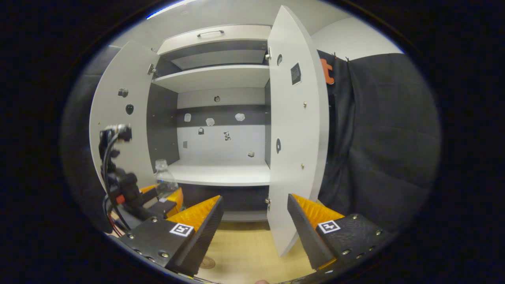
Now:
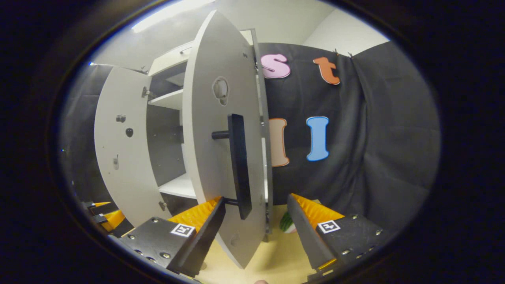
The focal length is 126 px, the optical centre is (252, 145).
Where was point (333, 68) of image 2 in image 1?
[329, 70]
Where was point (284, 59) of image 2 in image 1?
hidden
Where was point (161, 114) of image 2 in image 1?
[161, 94]
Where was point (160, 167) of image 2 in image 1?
[156, 150]
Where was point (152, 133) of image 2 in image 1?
[151, 114]
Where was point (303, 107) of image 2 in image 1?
hidden
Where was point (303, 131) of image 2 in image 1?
hidden
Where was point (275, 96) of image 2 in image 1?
hidden
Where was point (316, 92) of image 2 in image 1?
hidden
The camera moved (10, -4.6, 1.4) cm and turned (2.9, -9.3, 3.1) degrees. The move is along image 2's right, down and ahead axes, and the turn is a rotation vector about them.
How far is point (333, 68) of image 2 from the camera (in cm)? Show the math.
Match in image 1: (329, 70)
Lens distortion: too large to triangulate
Estimated depth: about 57.5 cm
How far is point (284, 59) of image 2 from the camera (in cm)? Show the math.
Match in image 1: hidden, so can't triangulate
Estimated depth: about 61.0 cm
